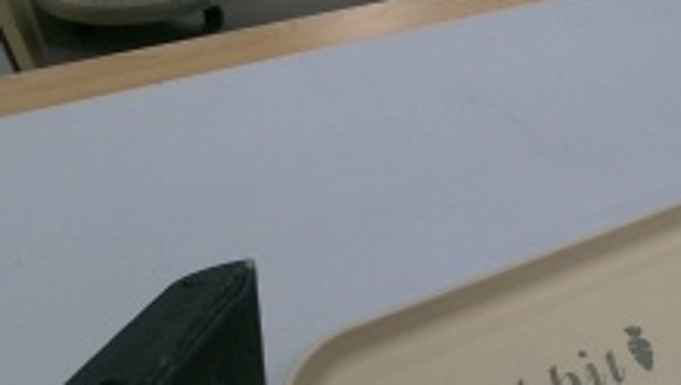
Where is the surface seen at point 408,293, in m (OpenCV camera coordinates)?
(0.027, 0.039, 0.254)

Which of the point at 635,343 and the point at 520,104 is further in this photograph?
the point at 520,104

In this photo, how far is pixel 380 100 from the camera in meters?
0.37

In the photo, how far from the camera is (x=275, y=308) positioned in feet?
0.84

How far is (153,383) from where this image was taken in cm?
7.0

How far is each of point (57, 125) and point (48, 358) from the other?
164mm

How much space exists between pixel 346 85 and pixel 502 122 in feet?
0.31

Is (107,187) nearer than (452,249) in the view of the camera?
No

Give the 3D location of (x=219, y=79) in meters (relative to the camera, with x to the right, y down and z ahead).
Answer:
(-0.067, -0.064, 0.406)

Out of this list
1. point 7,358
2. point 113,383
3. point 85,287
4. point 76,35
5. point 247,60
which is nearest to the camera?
point 113,383

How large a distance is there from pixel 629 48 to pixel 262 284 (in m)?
0.28

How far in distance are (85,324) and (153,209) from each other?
0.224 feet

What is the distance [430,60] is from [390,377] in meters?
0.23

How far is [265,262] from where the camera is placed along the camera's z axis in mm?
275

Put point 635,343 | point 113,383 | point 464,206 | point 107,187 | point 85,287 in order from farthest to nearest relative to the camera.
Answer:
point 107,187 > point 464,206 > point 85,287 > point 635,343 > point 113,383

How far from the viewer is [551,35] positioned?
42.6cm

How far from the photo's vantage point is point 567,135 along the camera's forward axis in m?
0.33

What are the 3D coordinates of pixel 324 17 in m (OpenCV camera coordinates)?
(-0.009, -0.126, 0.507)

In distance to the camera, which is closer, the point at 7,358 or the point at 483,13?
the point at 7,358

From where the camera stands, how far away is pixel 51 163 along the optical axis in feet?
1.13

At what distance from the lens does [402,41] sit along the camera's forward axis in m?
0.43

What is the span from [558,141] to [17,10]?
1261mm

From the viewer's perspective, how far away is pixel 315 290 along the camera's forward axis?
0.852ft
